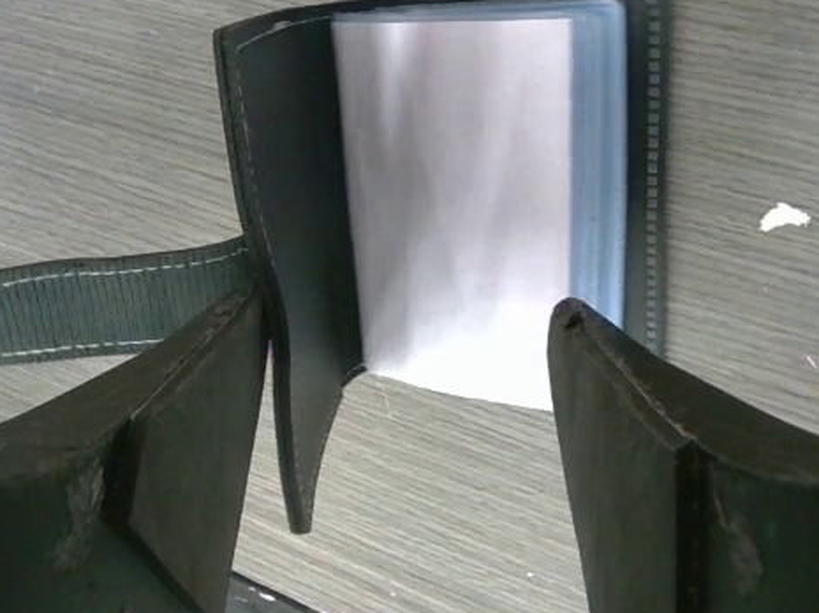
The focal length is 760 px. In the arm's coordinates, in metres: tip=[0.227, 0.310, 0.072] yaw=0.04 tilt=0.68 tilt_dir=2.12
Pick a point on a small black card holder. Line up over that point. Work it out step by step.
Small black card holder: at (293, 161)
Going straight down, the gripper lands at: (481, 240)
Gap right in the picture ≈ -0.029 m
Gap up in the picture ≈ 0.027 m
Picture right, in the arm's axes = (cos(yaw), sin(yaw)) = (cos(0.04), sin(0.04)) = (0.999, 0.040)
Picture up, in the arm's axes = (-sin(yaw), cos(yaw)) = (-0.040, 0.999)
Move = gap right × picture right + gap up × picture up = -0.029 × (0.999, 0.040) + 0.027 × (-0.040, 0.999) = (-0.030, 0.026) m
Goal = tip + move = (0.227, 0.310) + (-0.030, 0.026) = (0.197, 0.336) m
Distance to move = √((-0.030)² + 0.026²) = 0.040 m
Lined up before moving (within 0.02 m)? 0.040 ≥ 0.02, so no
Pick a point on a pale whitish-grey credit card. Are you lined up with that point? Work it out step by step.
Pale whitish-grey credit card: at (453, 178)
Going straight down, the gripper lands at: (481, 240)
Gap right in the picture ≈ -0.007 m
Gap up in the picture ≈ 0.016 m
Picture right, in the arm's axes = (cos(yaw), sin(yaw)) = (cos(0.04), sin(0.04)) = (0.999, 0.040)
Picture up, in the arm's axes = (-sin(yaw), cos(yaw)) = (-0.040, 0.999)
Move = gap right × picture right + gap up × picture up = -0.007 × (0.999, 0.040) + 0.016 × (-0.040, 0.999) = (-0.008, 0.016) m
Goal = tip + move = (0.227, 0.310) + (-0.008, 0.016) = (0.219, 0.326) m
Distance to move = √((-0.008)² + 0.016²) = 0.018 m
Lined up (within 0.02 m)? 0.018 < 0.02, so yes
